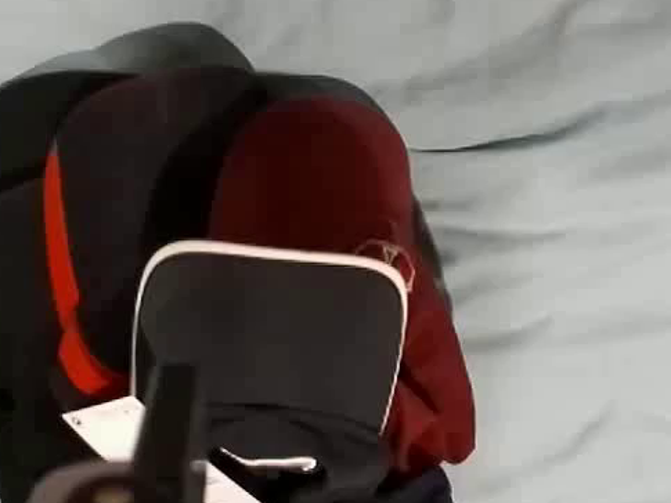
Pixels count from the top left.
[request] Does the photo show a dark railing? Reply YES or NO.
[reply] NO
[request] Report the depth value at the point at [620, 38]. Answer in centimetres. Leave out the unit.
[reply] 57.3
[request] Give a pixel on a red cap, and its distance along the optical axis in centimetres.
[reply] [309, 169], 50.2 cm
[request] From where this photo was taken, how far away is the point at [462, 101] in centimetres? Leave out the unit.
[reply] 58.3
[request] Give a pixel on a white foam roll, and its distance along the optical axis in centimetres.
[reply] not in frame
